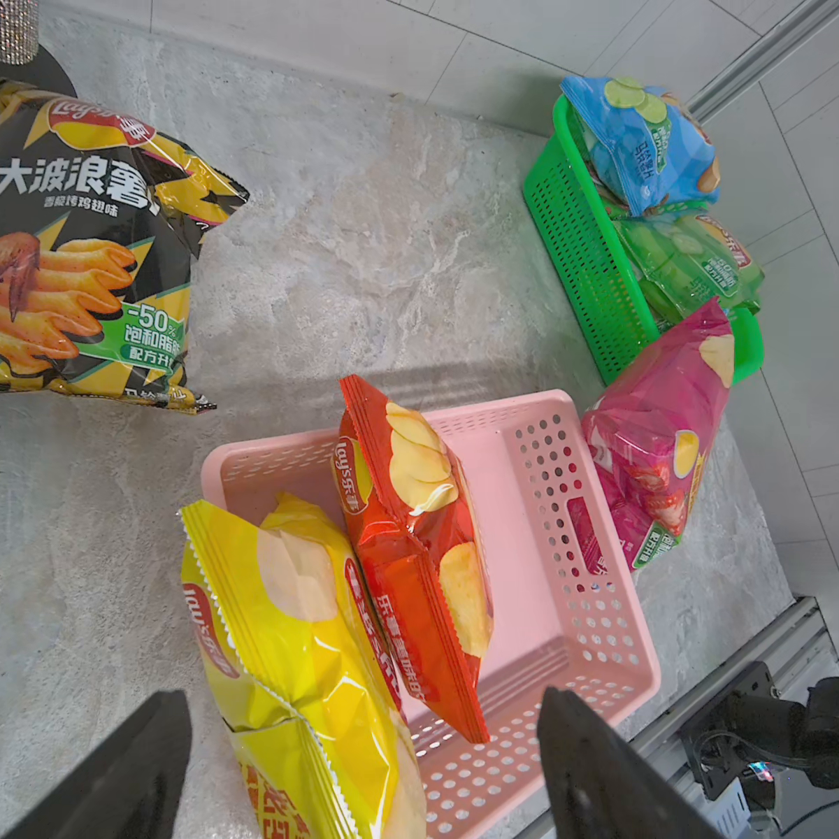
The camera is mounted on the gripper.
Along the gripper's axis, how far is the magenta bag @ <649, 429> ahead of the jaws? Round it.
Around 30 cm.
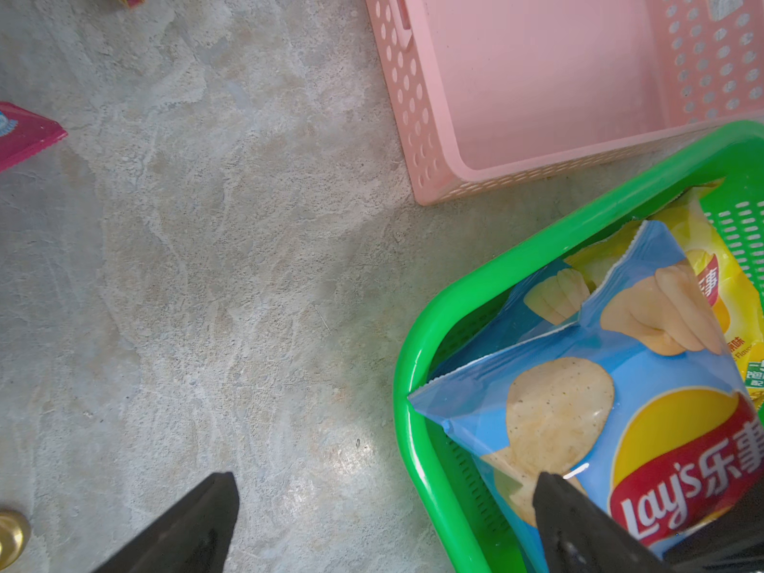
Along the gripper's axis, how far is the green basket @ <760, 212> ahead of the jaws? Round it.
Around 21 cm.
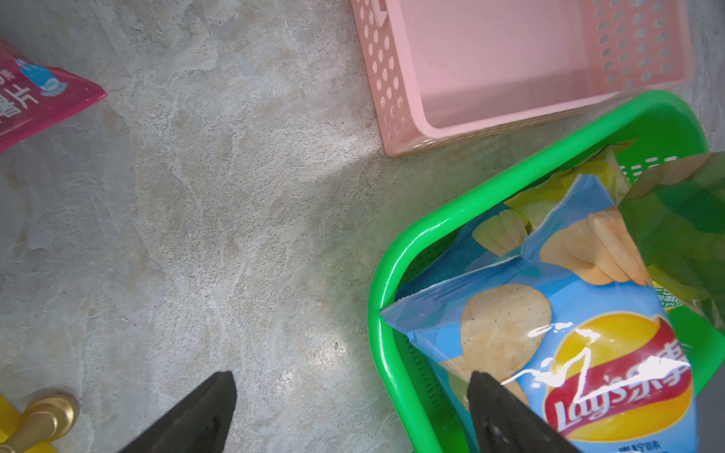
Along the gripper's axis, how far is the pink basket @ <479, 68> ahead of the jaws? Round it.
Around 27 cm.
